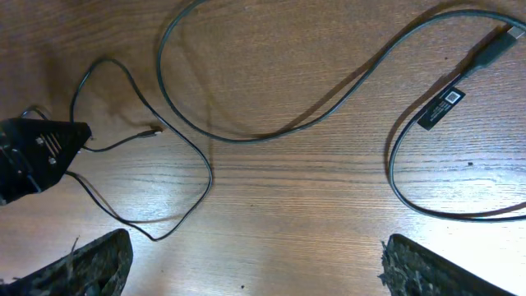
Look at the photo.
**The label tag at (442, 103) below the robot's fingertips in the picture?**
No.

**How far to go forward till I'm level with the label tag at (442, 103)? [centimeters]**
13cm or so.

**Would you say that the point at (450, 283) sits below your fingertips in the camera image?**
Yes.

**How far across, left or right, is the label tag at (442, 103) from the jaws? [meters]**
0.14m to the right.

